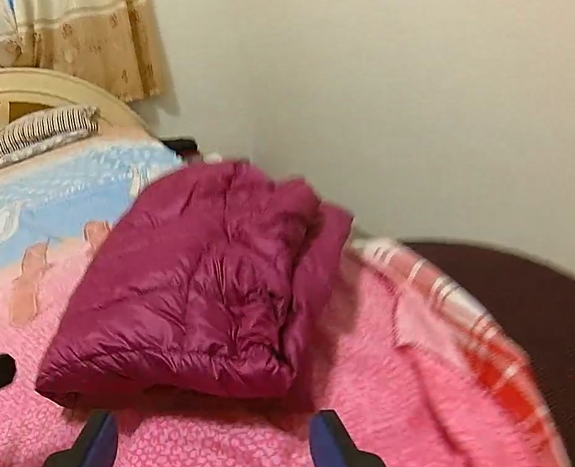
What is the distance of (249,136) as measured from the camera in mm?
2341

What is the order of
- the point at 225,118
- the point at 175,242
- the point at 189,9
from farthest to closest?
1. the point at 225,118
2. the point at 189,9
3. the point at 175,242

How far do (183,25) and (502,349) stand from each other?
2219 mm

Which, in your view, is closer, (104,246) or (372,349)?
(372,349)

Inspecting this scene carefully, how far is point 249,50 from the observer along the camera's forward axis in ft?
6.470

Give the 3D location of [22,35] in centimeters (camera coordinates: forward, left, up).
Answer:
(143.2, 124.2, 112.8)

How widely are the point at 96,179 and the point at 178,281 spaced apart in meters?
0.766

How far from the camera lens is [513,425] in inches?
7.97

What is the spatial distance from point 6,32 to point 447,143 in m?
2.054

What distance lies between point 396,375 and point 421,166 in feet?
3.650

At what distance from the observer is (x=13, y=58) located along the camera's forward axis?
147.3 cm

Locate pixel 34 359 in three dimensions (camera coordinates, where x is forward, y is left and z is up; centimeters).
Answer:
(32.8, 27.0, -12.7)

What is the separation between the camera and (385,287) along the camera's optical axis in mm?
396

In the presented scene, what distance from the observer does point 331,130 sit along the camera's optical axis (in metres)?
1.656

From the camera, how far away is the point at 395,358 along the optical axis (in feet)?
1.008

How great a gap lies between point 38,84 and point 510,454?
2.188 metres

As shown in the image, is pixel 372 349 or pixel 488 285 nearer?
pixel 372 349

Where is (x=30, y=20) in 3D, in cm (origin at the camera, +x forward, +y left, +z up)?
(143.5, 120.8, 121.2)

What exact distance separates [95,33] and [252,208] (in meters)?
1.922

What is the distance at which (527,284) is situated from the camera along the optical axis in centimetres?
43.1

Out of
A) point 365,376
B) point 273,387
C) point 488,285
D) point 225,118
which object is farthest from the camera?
point 225,118

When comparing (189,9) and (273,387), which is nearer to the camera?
(273,387)

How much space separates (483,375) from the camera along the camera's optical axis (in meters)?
0.250
